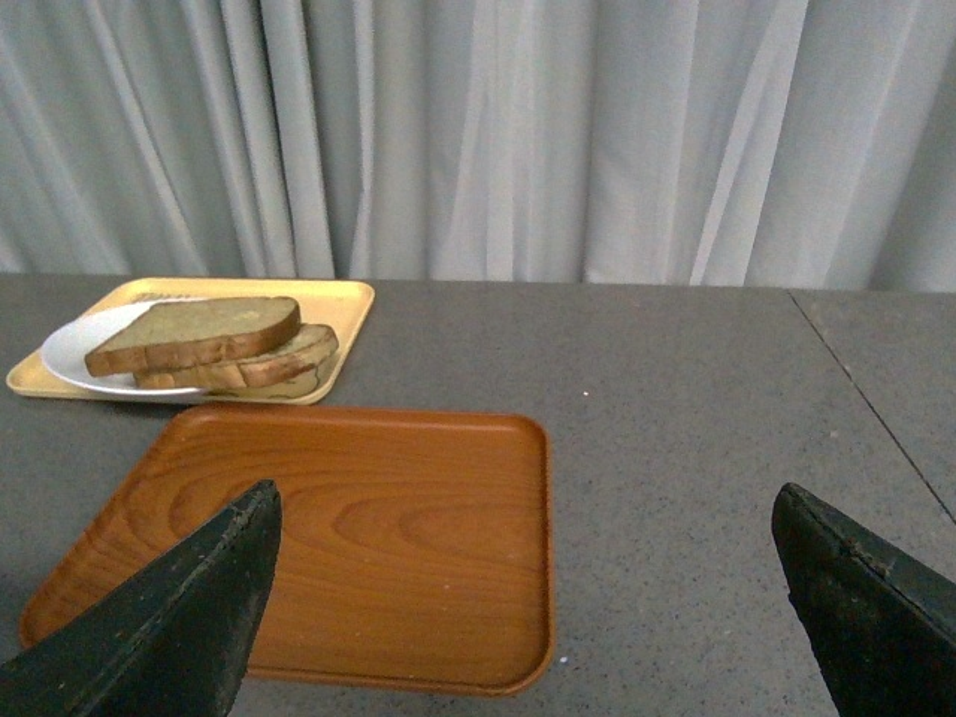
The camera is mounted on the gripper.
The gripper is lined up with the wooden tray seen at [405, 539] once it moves 5.7 centimeters to the left and 22.6 centimeters down.
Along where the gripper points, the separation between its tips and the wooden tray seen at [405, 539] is 20.6 centimeters.
